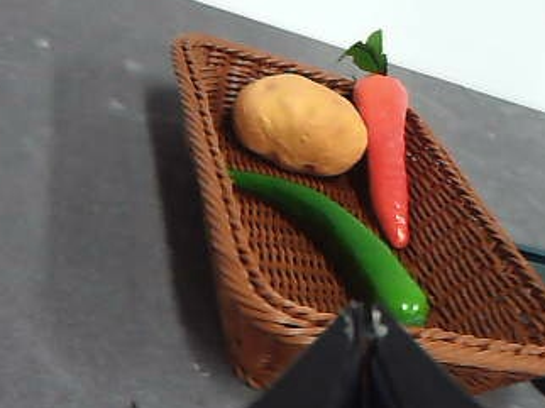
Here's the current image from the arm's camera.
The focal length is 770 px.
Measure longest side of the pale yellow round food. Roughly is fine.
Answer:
Approx. 90 mm.
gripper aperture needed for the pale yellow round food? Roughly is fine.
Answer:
Approx. 59 mm.
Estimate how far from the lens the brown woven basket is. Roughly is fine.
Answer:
Approx. 302 mm.
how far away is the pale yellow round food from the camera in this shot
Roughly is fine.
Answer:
Approx. 489 mm.
